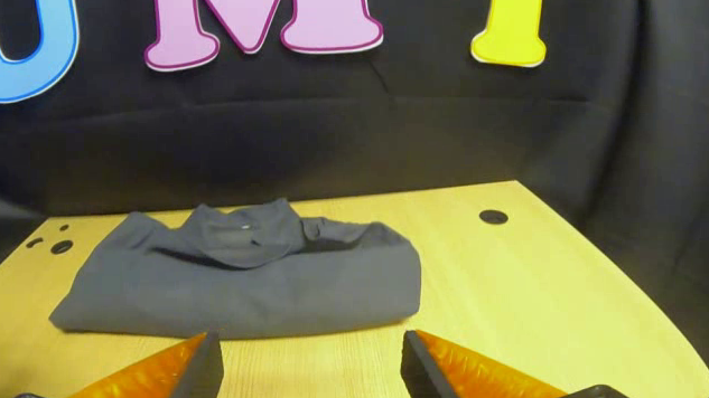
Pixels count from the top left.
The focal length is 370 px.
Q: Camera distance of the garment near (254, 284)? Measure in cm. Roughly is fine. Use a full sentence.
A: Seen from the camera, the garment near (254, 284) lies at a depth of 45 centimeters.
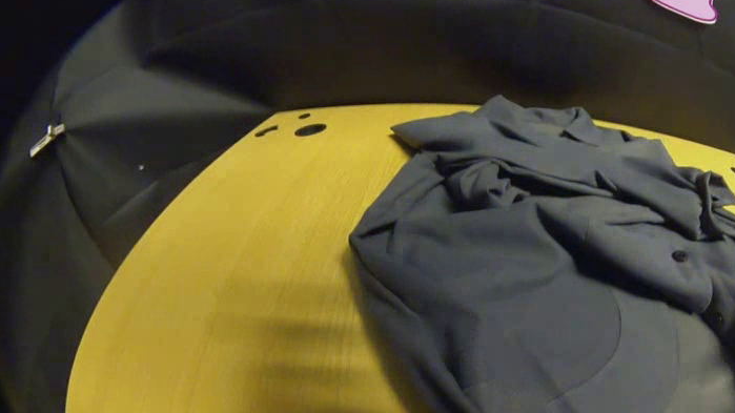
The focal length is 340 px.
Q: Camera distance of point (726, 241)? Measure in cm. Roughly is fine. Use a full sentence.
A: Seen from the camera, point (726, 241) lies at a depth of 19 centimeters.
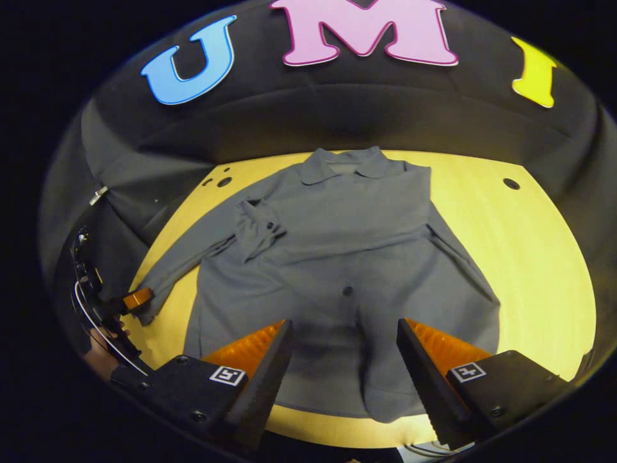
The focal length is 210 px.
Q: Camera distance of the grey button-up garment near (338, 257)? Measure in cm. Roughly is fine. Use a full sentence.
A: Seen from the camera, the grey button-up garment near (338, 257) lies at a depth of 32 centimeters.
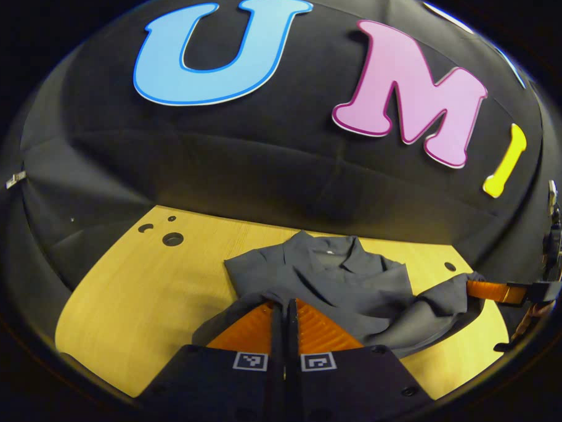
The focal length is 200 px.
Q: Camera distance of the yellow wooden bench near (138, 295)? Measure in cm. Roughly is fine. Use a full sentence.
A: Seen from the camera, the yellow wooden bench near (138, 295) lies at a depth of 26 centimeters.
